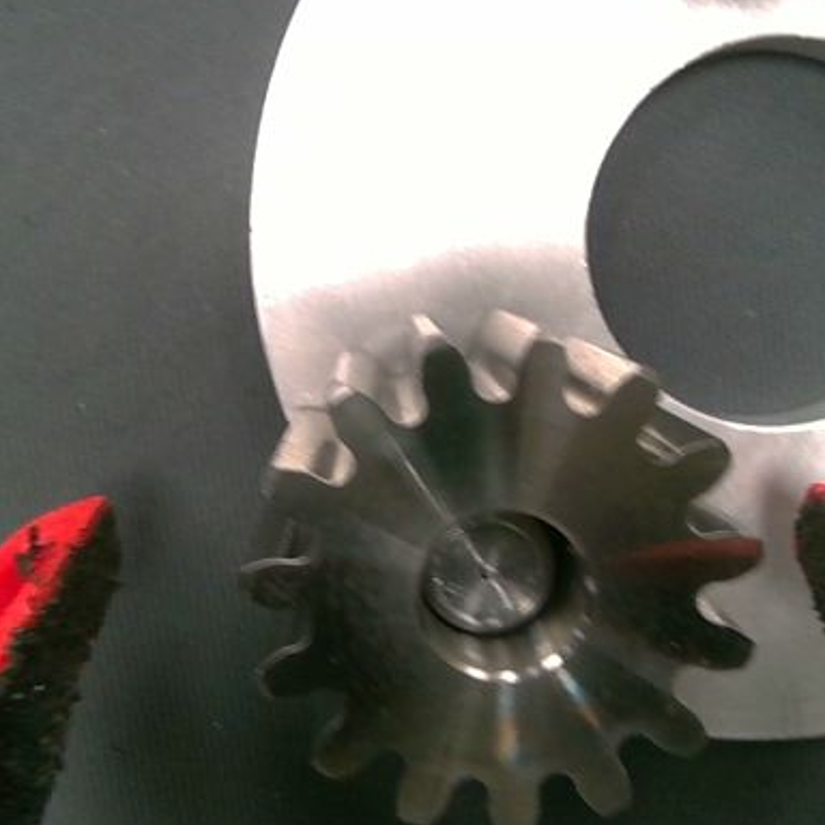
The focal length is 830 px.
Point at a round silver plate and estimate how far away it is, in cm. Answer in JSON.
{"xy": [475, 44], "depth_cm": 10.2}
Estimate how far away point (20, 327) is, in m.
0.112
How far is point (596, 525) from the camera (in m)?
0.077
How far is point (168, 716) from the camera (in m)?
0.118
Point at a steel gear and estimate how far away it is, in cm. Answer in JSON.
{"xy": [499, 548], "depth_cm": 8.3}
